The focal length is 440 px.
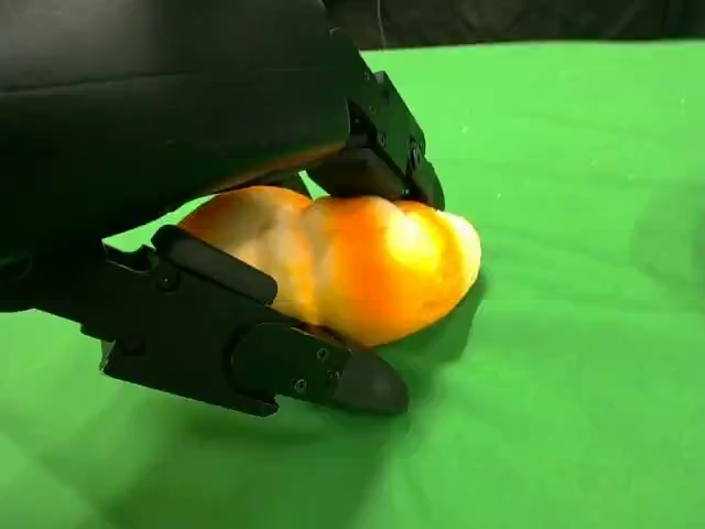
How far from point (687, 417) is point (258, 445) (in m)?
0.118

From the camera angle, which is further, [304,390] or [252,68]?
[304,390]

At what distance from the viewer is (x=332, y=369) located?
0.104m

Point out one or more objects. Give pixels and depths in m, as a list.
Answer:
- bread (353, 266): 0.116 m

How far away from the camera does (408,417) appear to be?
0.418ft

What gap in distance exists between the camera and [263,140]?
0.238 feet

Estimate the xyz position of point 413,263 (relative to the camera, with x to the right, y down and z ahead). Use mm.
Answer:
(15, -1, 122)

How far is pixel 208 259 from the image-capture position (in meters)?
0.087

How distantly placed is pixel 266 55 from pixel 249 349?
0.057 m

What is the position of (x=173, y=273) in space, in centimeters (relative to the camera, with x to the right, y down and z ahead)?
(-3.5, 0.1, 8.1)

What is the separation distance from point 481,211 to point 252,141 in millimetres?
149

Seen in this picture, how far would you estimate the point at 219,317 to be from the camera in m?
0.087

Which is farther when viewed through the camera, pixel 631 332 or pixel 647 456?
pixel 631 332

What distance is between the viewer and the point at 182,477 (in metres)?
0.126

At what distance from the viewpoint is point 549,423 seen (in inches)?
4.63

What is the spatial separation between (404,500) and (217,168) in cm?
9.3

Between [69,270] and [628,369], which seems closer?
[69,270]

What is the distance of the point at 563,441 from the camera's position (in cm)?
11.3
